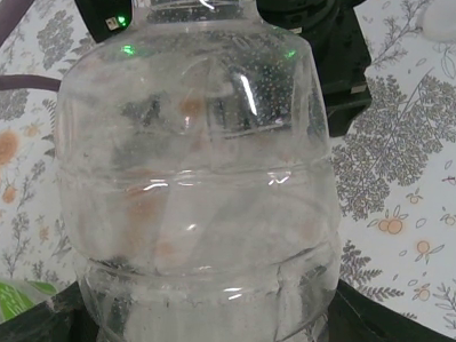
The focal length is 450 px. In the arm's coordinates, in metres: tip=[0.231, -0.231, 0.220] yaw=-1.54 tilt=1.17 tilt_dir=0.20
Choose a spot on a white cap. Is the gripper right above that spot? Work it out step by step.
White cap: at (442, 22)
Spot straight below the gripper: (215, 268)
Offset right in the image ≈ 0.110 m
Offset up in the image ≈ 0.221 m
Image right, in the arm's axes = (cos(yaw), sin(yaw)) = (cos(-1.54), sin(-1.54)) = (0.031, -1.000)
Image up, in the arm's axes = (-sin(yaw), cos(yaw)) = (1.000, 0.031)
Move = offset right × image right + offset up × image up = 0.110 × (0.031, -1.000) + 0.221 × (1.000, 0.031) = (0.224, -0.103) m
Goal = tip + move = (0.231, -0.231) + (0.224, -0.103) = (0.455, -0.334) m
Length of the move = √(0.224² + (-0.103)²) = 0.247 m
Lined up (within 0.02 m)? 0.247 ≥ 0.02, so no
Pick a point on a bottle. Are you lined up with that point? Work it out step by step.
Bottle: at (199, 199)
Spot straight below the gripper: (215, 268)
Offset right in the image ≈ 0.027 m, ignoring height (the point only appears left of the landing spot because of the viewpoint)
Offset up in the image ≈ -0.001 m
Image right, in the arm's axes = (cos(yaw), sin(yaw)) = (cos(-1.54), sin(-1.54)) = (0.031, -1.000)
Image up, in the arm's axes = (-sin(yaw), cos(yaw)) = (1.000, 0.031)
Move = offset right × image right + offset up × image up = 0.027 × (0.031, -1.000) + (-0.001) × (1.000, 0.031) = (0.000, -0.027) m
Goal = tip + move = (0.231, -0.231) + (0.000, -0.027) = (0.231, -0.258) m
Length of the move = √(0.000² + (-0.027)²) = 0.027 m
Lined up (within 0.02 m)? 0.027 ≥ 0.02, so no
